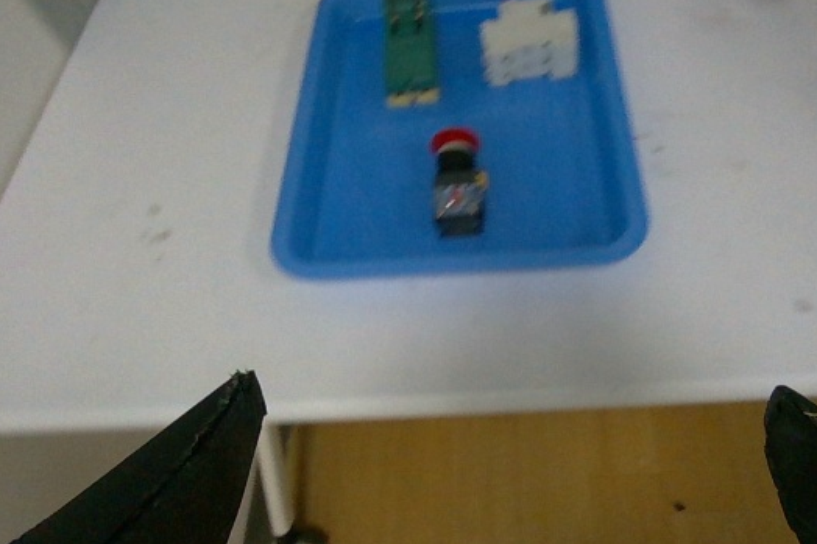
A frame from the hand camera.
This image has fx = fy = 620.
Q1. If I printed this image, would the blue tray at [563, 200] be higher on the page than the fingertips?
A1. yes

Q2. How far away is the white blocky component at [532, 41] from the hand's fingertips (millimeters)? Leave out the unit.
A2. 450

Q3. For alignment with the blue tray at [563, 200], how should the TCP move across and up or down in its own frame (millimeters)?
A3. right: 78, then down: 130

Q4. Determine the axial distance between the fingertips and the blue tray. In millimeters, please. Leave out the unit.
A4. 339

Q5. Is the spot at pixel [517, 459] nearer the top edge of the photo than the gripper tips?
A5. no

